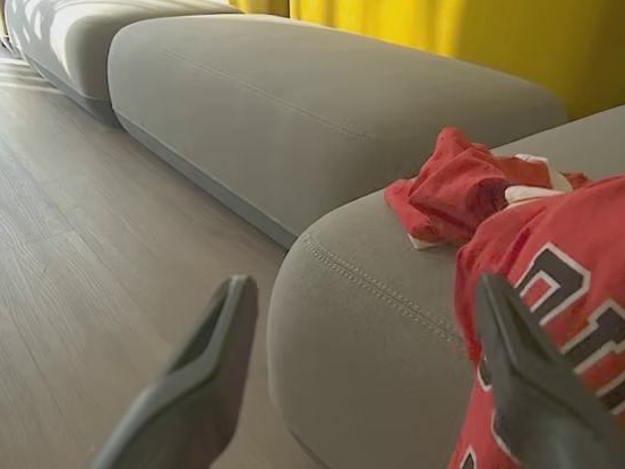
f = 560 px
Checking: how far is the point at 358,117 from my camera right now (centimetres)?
88 centimetres
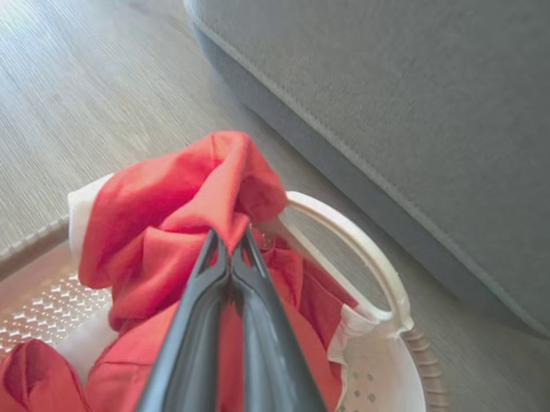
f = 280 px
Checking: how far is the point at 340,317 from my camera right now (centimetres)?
20 centimetres
